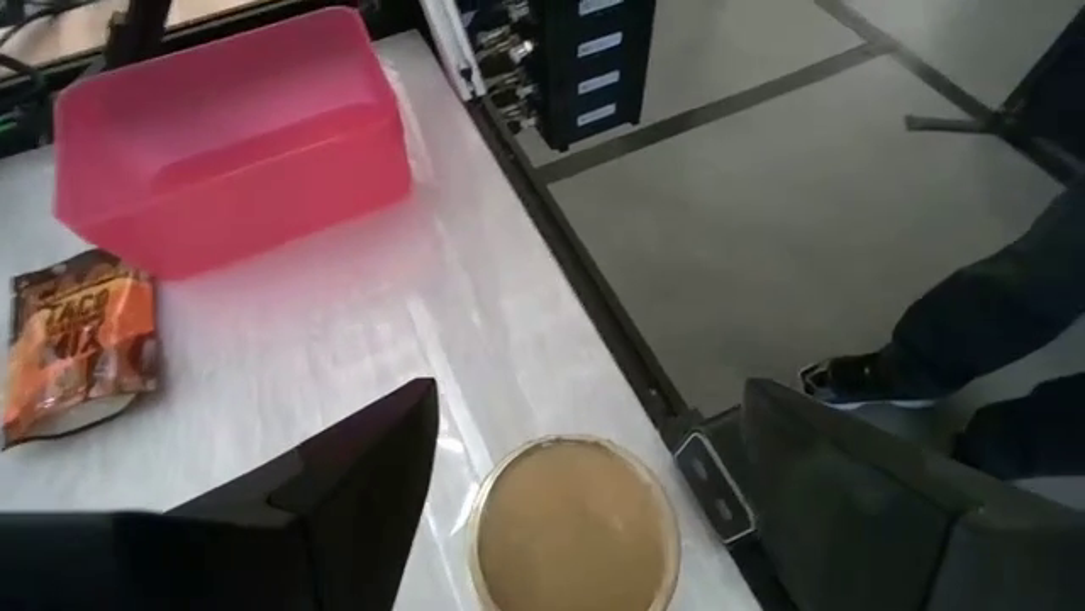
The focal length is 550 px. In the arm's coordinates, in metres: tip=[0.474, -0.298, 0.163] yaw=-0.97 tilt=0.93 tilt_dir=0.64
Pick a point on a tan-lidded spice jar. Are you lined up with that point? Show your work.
Tan-lidded spice jar: at (573, 526)
Going straight down, the gripper lands at: (593, 486)
Gap right in the picture ≈ -0.006 m
Gap up in the picture ≈ -0.010 m
Picture right, in the arm's axes = (cos(yaw), sin(yaw)) = (cos(-0.97), sin(-0.97)) = (0.565, -0.825)
Picture up, in the arm's axes = (-sin(yaw), cos(yaw)) = (0.825, 0.565)
Move = gap right × picture right + gap up × picture up = -0.006 × (0.565, -0.825) + (-0.010) × (0.825, 0.565) = (-0.012, -0.001) m
Target = tip + move = (0.474, -0.298) + (-0.012, -0.001) = (0.462, -0.299) m
Distance to move = √((-0.012)² + (-0.001)²) = 0.012 m
Lined up (within 0.02 m)? 0.012 < 0.02, so yes
